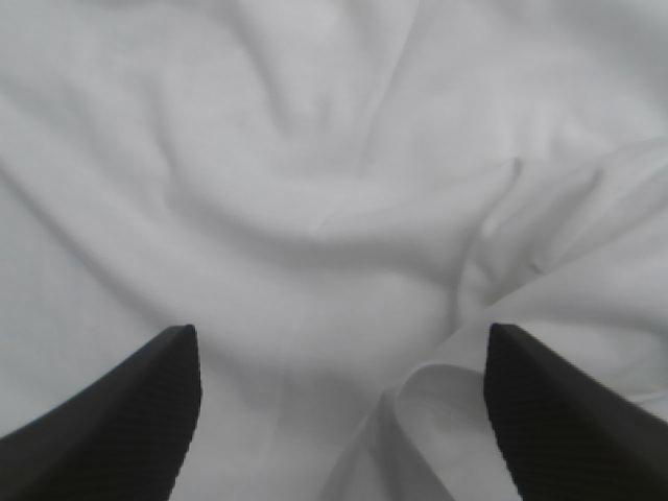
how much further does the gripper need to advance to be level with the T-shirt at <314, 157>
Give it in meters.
Roughly 0.101 m ahead of the tips.
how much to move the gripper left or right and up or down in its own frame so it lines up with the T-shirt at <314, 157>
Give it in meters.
It's 0.009 m to the left and 0.026 m up.
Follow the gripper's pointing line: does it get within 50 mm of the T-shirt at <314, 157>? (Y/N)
Y.
